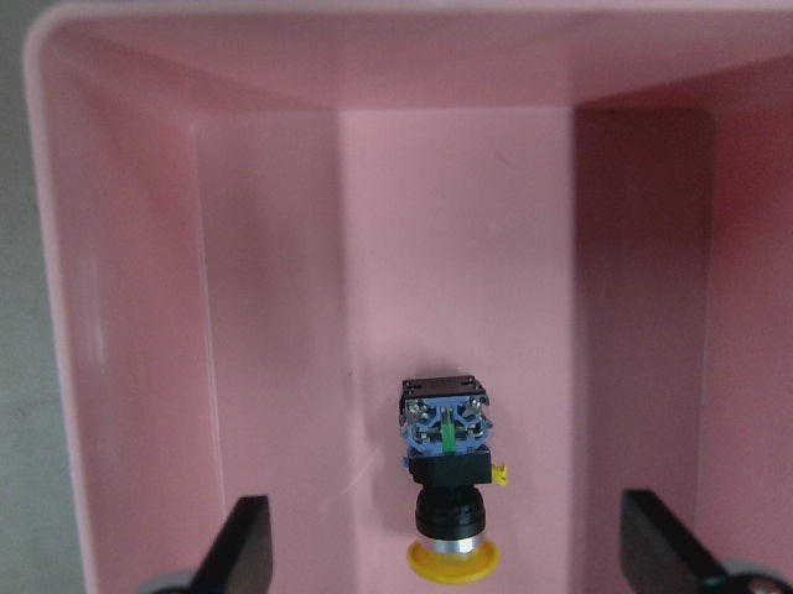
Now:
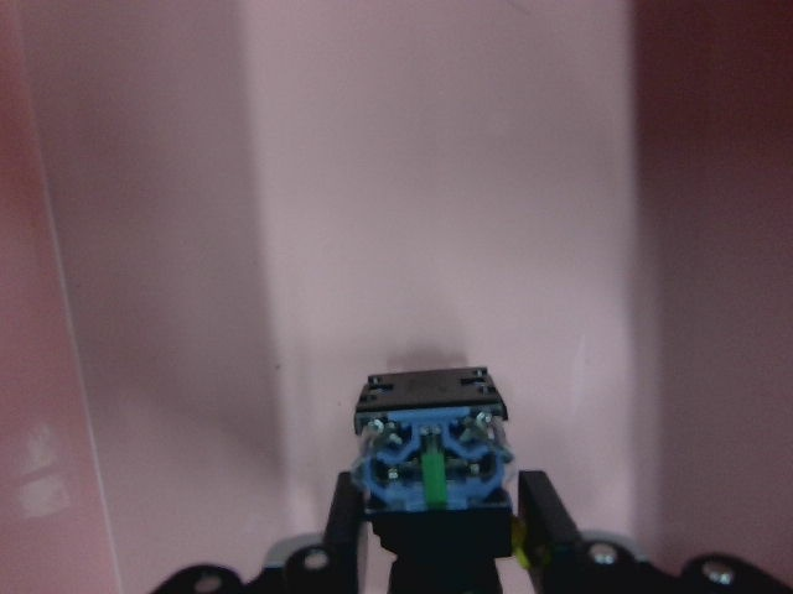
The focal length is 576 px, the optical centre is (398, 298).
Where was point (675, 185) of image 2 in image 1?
[598, 267]
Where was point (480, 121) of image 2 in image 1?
[484, 225]
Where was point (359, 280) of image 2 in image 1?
[406, 319]
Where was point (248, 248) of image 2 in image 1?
[336, 296]
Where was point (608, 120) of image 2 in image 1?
[560, 228]
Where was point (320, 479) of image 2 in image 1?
[372, 447]
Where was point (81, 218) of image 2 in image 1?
[227, 274]
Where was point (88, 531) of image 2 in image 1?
[214, 482]
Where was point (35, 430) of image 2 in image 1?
[197, 411]
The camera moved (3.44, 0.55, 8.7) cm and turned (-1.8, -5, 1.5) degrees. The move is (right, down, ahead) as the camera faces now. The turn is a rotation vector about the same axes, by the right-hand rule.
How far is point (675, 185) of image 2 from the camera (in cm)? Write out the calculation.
Same point in image 1: (598, 267)
Lens distortion: small
Corrected for the turn = (598, 267) rotated by (1.8, 5, -1.5) degrees = (656, 241)
Shift in y = 241 − 185 = 56 px
Pixels from centre = 241 − 298 = -57 px
Depth = (focal length × move down − pixels from centre × move ahead) / shift = (576 × 0.55 − (-57) × 8.7) / 56 = (316.8 − (-495.9)) / 56 = 812.7 / 56 = 14.5 cm
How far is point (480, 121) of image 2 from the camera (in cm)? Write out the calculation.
Same point in image 1: (484, 225)
Lens distortion: small
Corrected for the turn = (484, 225) rotated by (1.8, 5, -1.5) degrees = (534, 202)
Shift in y = 202 − 121 = 81 px
Pixels from centre = 202 − 298 = -96 px
Depth = (focal length × move down − pixels from centre × move ahead) / shift = (576 × 0.55 − (-96) × 8.7) / 81 = (316.8 − (-835.2)) / 81 = 1152 / 81 = 14.2 cm
